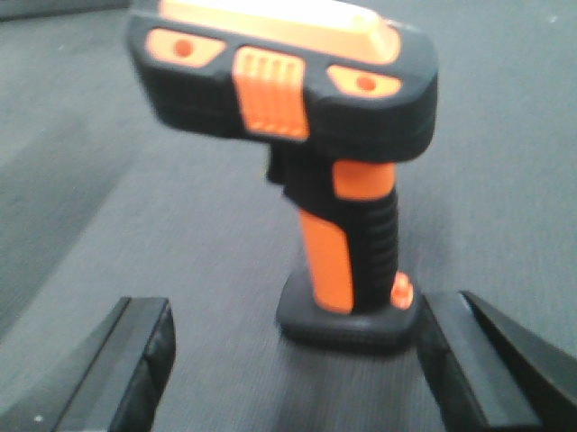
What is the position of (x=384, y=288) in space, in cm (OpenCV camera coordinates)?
(4.6, 4.2, 21.3)

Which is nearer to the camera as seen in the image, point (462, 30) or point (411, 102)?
point (411, 102)

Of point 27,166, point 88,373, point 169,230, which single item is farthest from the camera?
point 27,166

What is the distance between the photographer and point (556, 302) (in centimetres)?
23.8

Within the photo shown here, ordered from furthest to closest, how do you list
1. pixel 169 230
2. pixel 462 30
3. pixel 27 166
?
pixel 462 30
pixel 27 166
pixel 169 230

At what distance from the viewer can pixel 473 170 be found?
329 mm

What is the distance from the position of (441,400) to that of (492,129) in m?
0.317

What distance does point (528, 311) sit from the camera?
0.236m

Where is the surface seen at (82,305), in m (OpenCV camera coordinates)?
(-0.129, 0.066, 0.286)

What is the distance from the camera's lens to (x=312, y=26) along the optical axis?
5.34 inches

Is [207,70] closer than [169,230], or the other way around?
[207,70]

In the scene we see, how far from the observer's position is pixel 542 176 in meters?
0.312

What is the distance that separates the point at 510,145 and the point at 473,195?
0.068 metres

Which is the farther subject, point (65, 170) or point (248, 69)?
point (65, 170)

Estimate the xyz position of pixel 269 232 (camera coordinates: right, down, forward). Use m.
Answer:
(-0.013, 0.022, 0.311)

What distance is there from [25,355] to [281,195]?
191mm

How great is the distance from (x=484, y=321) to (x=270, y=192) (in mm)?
258

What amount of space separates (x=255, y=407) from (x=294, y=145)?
0.461ft

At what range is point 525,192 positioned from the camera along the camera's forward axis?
0.303m

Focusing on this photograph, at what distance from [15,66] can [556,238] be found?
2.305 ft

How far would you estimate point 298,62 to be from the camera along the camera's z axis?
0.438ft

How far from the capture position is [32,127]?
1.615 feet

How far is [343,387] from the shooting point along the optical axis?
21.9cm
